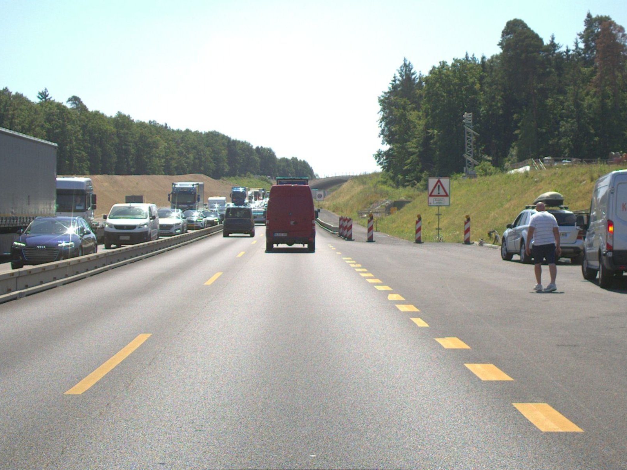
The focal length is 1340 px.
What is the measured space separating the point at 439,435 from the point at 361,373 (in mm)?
3679

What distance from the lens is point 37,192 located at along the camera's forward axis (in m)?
43.0

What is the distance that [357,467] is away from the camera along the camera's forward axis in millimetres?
8212

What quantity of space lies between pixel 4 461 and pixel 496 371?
6.22 metres

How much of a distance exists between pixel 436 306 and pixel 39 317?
6.68 metres

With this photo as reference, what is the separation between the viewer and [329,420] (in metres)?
10.1

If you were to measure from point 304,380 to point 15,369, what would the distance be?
2936 millimetres

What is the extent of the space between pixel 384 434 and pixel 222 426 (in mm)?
1199

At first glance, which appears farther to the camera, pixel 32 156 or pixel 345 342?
pixel 32 156

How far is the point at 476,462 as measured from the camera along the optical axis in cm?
849

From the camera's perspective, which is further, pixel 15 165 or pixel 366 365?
pixel 15 165

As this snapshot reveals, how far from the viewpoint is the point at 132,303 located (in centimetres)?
2261

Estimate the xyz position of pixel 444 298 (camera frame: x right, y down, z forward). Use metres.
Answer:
(2.44, 1.16, 24.90)

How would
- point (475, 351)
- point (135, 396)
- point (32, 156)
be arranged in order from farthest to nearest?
point (32, 156), point (475, 351), point (135, 396)

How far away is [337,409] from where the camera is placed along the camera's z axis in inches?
420

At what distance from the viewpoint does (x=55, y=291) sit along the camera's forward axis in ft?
85.9

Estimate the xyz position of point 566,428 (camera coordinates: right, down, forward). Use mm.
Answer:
(1857, 1412, 9858)

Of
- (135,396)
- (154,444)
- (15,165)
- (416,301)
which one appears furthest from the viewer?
(15,165)

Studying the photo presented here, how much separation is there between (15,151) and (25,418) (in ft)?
100

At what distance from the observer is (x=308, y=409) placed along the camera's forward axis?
418 inches

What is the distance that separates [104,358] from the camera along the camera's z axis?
14.1m

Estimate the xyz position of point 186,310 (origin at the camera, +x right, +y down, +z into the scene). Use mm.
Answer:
(-1976, 1172, 20848)

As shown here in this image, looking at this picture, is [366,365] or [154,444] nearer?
[154,444]
